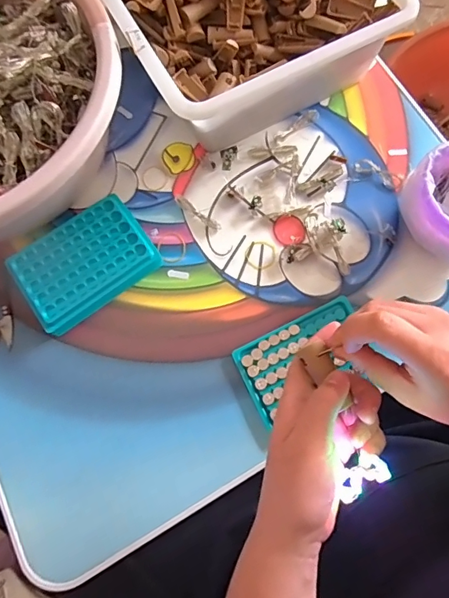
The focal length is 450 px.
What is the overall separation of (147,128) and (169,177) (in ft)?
0.23

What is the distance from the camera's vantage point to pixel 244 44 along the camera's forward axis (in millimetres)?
463

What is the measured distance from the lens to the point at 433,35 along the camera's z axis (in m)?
0.78

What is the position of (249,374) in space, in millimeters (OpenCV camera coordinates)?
(26, 72, 449)

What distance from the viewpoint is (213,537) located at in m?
0.43

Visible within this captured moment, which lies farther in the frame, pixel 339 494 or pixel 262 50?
pixel 262 50

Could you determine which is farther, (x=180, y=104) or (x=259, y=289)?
(x=259, y=289)

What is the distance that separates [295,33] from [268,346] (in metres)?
0.34

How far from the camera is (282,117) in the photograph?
0.52 m

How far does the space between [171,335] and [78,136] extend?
0.687 ft

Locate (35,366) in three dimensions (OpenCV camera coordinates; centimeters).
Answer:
(-18.6, 6.4, 47.2)

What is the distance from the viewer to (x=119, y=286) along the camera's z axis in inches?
18.33

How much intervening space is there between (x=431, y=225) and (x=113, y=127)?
1.237 feet

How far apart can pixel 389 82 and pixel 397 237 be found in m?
0.21

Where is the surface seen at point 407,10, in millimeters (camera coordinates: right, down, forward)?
(190, -301, 418)

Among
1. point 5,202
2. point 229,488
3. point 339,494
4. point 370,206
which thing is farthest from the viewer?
point 370,206

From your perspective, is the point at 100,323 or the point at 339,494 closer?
the point at 339,494

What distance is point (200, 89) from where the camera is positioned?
1.513 ft

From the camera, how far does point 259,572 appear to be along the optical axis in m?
0.29

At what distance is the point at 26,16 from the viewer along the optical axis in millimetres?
431

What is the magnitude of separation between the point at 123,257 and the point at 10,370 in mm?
153

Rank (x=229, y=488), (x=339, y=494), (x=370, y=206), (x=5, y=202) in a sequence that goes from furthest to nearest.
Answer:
(x=370, y=206) > (x=229, y=488) > (x=5, y=202) > (x=339, y=494)

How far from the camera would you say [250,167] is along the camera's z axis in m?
0.50
